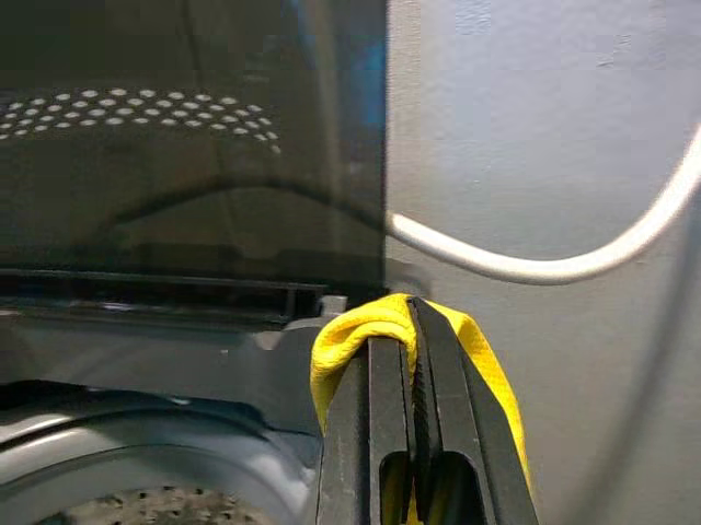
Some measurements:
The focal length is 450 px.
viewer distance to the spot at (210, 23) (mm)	281
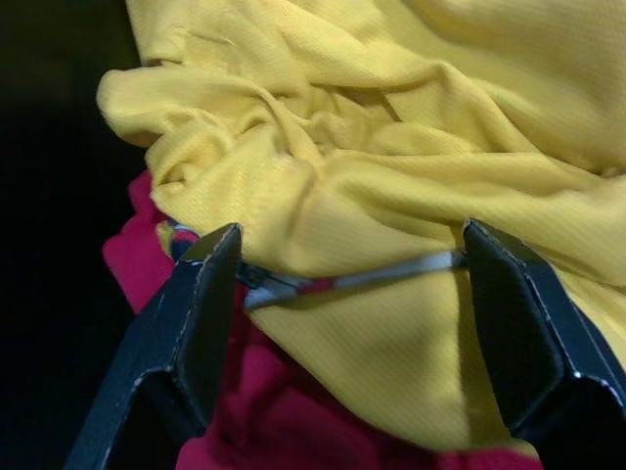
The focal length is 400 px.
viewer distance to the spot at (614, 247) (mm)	95
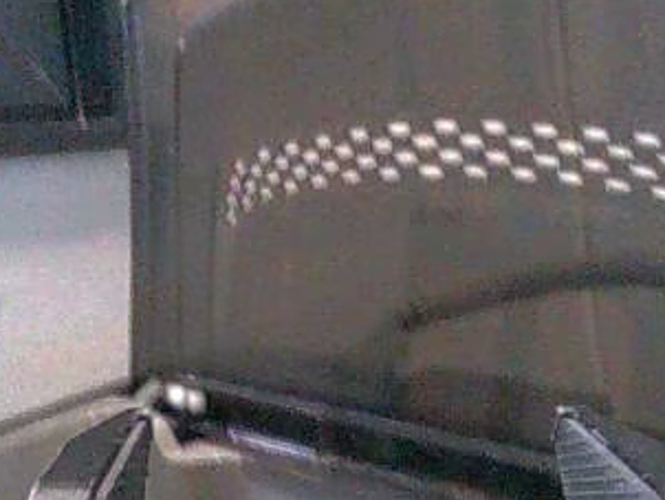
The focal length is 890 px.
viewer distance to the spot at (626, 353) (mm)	356
